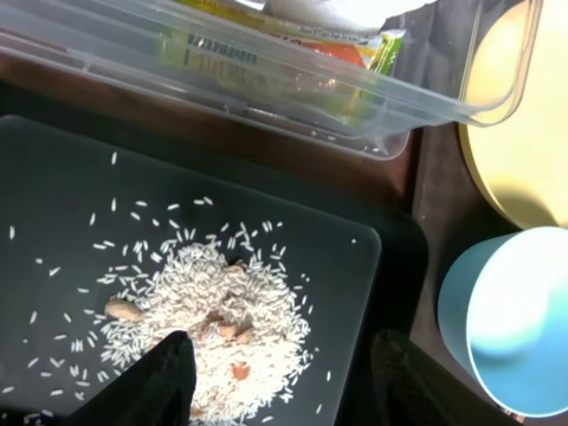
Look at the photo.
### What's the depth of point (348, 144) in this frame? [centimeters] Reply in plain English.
Looking through the camera, point (348, 144) is about 26.0 centimeters away.

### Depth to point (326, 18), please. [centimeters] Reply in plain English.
The depth of point (326, 18) is 22.4 centimeters.

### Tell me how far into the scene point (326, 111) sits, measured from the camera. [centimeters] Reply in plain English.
Relative to the camera, point (326, 111) sits at a depth of 24.0 centimeters.

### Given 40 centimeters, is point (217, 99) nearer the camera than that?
Yes

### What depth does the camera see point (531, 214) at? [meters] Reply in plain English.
The distance between the lens and point (531, 214) is 0.289 meters.

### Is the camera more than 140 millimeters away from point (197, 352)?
Yes

